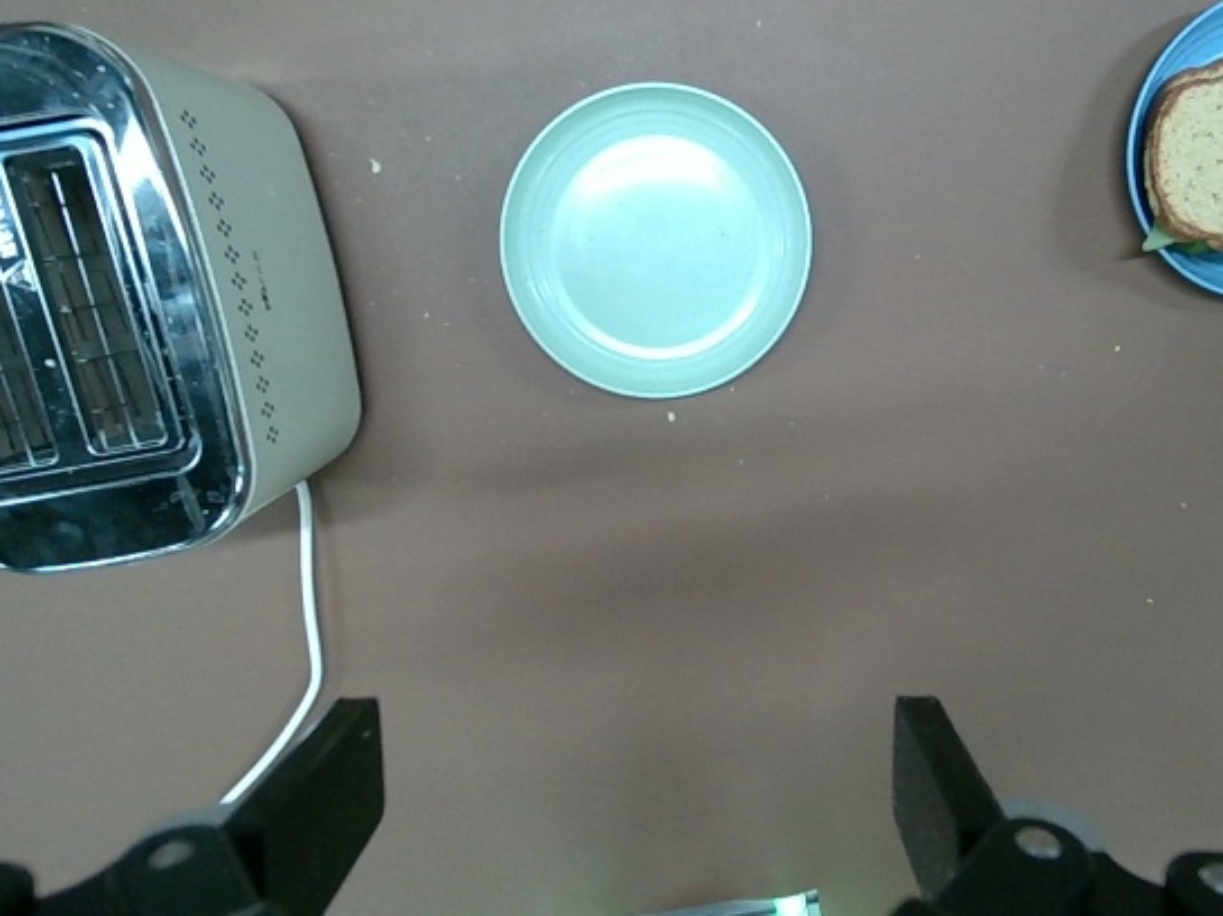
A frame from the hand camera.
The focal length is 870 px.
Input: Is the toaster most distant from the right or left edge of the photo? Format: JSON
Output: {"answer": "right"}
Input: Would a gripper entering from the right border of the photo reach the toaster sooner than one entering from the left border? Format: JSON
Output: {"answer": "no"}
